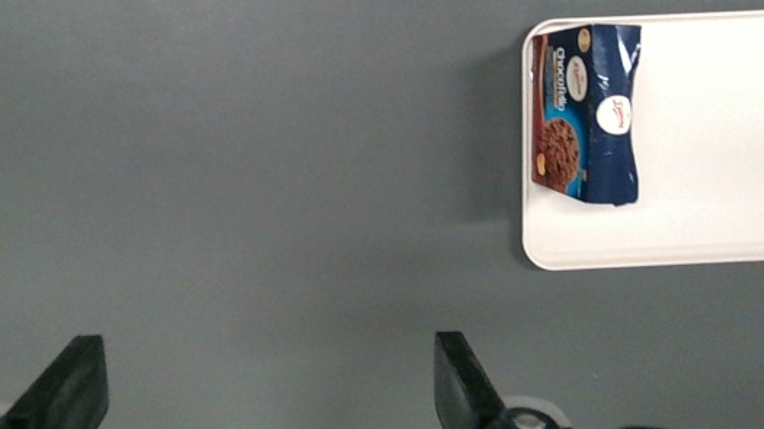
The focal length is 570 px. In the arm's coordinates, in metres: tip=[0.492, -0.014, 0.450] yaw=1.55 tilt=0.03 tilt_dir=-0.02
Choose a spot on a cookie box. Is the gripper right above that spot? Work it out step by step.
Cookie box: pixel (588, 112)
Going straight down, the gripper lands at: (291, 127)
Offset right in the picture ≈ 0.244 m
Offset up in the picture ≈ 0.023 m
Picture right, in the arm's axes = (cos(yaw), sin(yaw)) = (cos(1.55), sin(1.55)) = (0.021, 1.000)
Picture up, in the arm's axes = (-sin(yaw), cos(yaw)) = (-1.000, 0.021)
Move = offset right × picture right + offset up × picture up = 0.244 × (0.021, 1.000) + 0.023 × (-1.000, 0.021) = (-0.018, 0.244) m
New position = tip + move = (0.492, -0.014) + (-0.018, 0.244) = (0.474, 0.230) m
Distance to move = √((-0.018)² + 0.244²) = 0.245 m
Lined up (within 0.02 m)? 0.245 ≥ 0.02, so no
